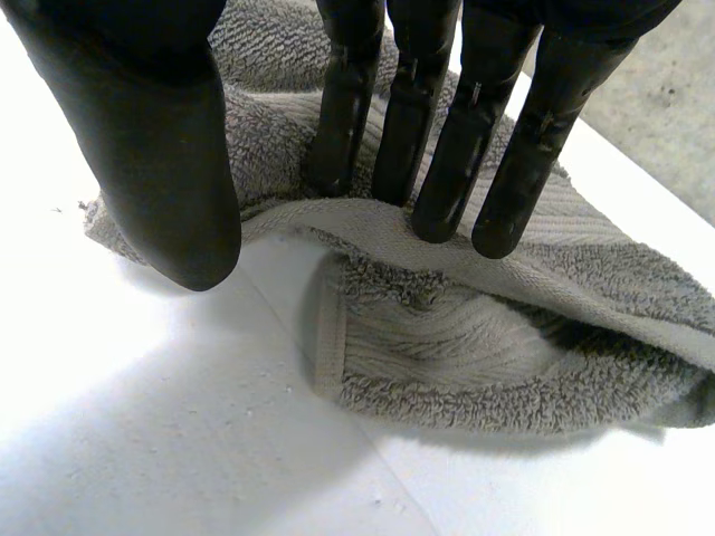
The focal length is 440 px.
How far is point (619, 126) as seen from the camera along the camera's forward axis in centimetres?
53.1

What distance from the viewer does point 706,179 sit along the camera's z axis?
19.30 inches

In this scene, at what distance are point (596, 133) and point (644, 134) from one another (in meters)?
0.05

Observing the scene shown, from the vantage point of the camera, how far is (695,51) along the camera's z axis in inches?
18.39

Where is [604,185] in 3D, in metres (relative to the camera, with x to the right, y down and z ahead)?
(0.265, -0.083, 0.461)

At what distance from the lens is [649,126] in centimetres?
51.2

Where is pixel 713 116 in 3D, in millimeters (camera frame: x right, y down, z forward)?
(389, -160, 472)

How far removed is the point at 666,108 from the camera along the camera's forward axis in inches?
19.55

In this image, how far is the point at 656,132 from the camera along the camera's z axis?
1.669ft

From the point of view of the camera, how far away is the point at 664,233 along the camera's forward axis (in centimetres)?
44.7

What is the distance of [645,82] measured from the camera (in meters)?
0.50

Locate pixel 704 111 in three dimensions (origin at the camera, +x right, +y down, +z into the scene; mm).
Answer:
(383, -167, 476)

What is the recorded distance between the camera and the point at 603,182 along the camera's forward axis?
465 millimetres

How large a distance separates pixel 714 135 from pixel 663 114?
0.06m
